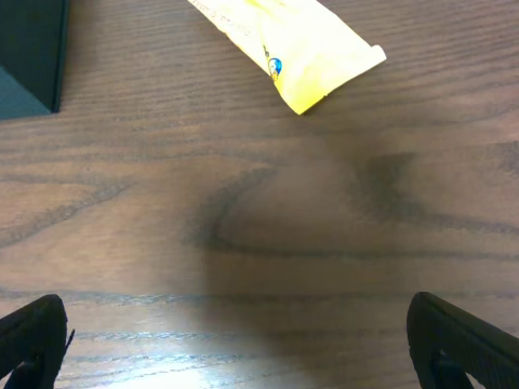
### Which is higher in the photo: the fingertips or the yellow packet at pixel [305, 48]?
The yellow packet at pixel [305, 48]

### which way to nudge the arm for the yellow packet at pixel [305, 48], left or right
Right

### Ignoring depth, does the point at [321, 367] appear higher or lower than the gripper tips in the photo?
Lower

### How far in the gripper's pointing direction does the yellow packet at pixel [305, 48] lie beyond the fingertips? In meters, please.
0.130 meters

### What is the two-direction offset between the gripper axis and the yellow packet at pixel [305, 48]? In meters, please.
Right by 0.039 meters / up by 0.064 meters

